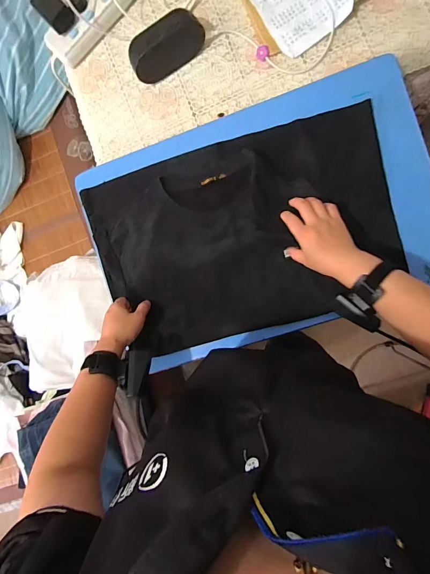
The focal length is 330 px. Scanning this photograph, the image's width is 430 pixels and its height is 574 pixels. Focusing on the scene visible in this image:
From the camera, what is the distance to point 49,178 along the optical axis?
3.317 ft

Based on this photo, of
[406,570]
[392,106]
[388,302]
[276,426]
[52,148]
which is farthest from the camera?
[52,148]

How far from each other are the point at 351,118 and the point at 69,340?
2.433 ft

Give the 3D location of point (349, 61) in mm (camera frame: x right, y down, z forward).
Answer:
(236, -396, 574)

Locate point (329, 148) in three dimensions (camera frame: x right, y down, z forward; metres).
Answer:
(0.194, -0.235, 0.554)

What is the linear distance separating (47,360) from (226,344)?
460 mm

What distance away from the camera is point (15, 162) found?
96.7cm

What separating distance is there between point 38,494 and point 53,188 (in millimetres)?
907

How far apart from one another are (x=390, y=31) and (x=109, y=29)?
1.669ft

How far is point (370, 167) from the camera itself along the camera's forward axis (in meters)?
0.549

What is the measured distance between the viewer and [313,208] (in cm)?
49.7

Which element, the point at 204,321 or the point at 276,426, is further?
the point at 204,321

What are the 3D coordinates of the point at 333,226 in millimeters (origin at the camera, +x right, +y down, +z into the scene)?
(175, -89, 480)

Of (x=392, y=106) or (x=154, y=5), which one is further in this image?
(x=154, y=5)

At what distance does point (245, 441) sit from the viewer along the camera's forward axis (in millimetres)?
225

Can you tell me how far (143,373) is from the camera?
0.484 m

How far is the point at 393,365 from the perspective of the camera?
1.266 meters

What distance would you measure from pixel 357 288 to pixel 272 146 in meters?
0.286

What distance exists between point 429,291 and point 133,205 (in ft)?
1.569

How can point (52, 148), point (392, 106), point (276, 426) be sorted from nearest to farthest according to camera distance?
point (276, 426) < point (392, 106) < point (52, 148)

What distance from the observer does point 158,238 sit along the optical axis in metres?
0.593

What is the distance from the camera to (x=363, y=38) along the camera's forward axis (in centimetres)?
57.0

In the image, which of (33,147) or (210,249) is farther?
(33,147)
